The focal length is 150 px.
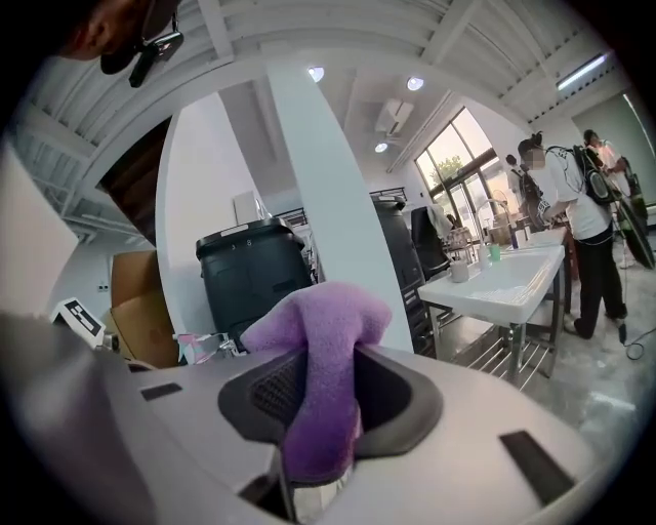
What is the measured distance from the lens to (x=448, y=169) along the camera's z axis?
368.2cm

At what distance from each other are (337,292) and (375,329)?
3.5 centimetres

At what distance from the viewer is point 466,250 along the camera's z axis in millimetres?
2150

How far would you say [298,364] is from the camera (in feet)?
0.274

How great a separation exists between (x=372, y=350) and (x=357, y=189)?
468 mm

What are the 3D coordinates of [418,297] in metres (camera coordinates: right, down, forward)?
(0.526, 0.188, 0.854)

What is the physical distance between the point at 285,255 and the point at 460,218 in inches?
222.25

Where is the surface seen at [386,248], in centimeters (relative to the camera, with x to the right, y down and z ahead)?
(16.7, -5.4, 44.9)

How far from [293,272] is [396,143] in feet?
20.282

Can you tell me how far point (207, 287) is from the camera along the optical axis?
637mm

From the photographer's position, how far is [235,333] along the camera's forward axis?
0.615 meters

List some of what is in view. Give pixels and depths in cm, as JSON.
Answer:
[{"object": "cloth", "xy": [323, 348], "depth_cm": 8.6}]

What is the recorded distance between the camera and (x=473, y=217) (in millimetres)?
3563

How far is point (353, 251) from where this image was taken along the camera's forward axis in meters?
0.437

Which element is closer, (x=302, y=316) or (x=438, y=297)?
(x=302, y=316)

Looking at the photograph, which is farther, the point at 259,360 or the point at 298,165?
the point at 298,165

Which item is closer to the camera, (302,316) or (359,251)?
(302,316)

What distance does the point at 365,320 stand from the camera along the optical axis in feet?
0.313
